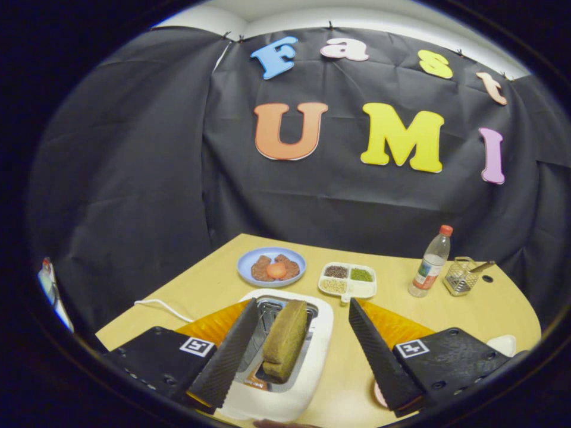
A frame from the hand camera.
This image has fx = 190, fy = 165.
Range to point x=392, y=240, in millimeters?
That's 721 millimeters.
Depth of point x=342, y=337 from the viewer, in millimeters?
About 288 millimeters from the camera.
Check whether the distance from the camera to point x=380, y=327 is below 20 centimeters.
Yes.
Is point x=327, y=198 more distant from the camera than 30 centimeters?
Yes.
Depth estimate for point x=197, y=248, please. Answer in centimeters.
I'd estimate 85.1 centimeters.
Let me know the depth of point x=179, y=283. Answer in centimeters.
The camera is 43.9 centimeters from point x=179, y=283.
